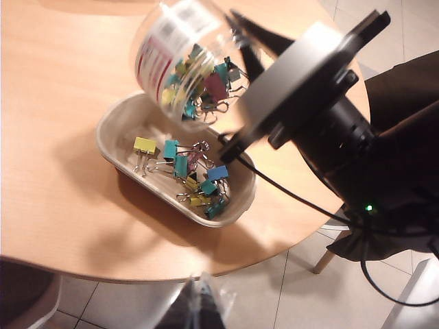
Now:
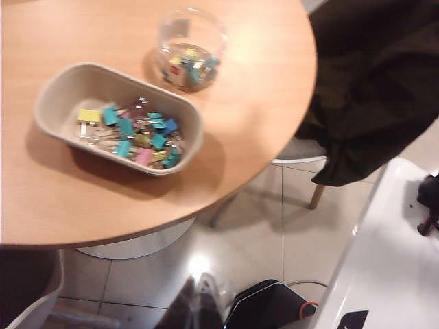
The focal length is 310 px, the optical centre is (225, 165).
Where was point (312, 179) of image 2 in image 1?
[327, 246]
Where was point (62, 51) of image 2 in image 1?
[131, 73]
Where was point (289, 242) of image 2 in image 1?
[285, 303]
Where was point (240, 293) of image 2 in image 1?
out of view
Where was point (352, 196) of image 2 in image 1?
[358, 269]
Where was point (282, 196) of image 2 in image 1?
[288, 252]
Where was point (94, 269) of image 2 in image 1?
[81, 282]
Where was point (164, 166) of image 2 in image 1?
[207, 214]
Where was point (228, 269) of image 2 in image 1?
hidden
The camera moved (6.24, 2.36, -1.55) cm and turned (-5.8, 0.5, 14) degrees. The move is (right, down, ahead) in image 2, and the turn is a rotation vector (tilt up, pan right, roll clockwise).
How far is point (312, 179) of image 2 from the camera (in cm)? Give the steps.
In image 1: (327, 246)
Lens distortion: small
Without the rotation = (327, 246) rotated by (5.8, -0.5, -14) degrees = (335, 187)
Disparity in x = 335 − 312 = 23 px
Pixels from centre = 335 − 225 = 110 px
Depth = (focal length × move right − pixels from centre × move ahead) ÷ disparity = (310 × 6.24 − 110 × (-1.55)) ÷ 23 = (1934.4 − (-170.5)) ÷ 23 = 2104.9 ÷ 23 = 91.5 cm
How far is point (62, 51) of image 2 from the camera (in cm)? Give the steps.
In image 1: (131, 73)
Lens distortion: small
Without the rotation = (131, 73) rotated by (5.8, -0.5, -14) degrees = (101, 65)
Disparity in x = 101 − 62 = 39 px
Pixels from centre = 101 − 225 = -124 px
Depth = (focal length × move right − pixels from centre × move ahead) ÷ disparity = (310 × 6.24 − (-124) × (-1.55)) ÷ 39 = (1934.4 − 192.2) ÷ 39 = 1742.2 ÷ 39 = 44.7 cm
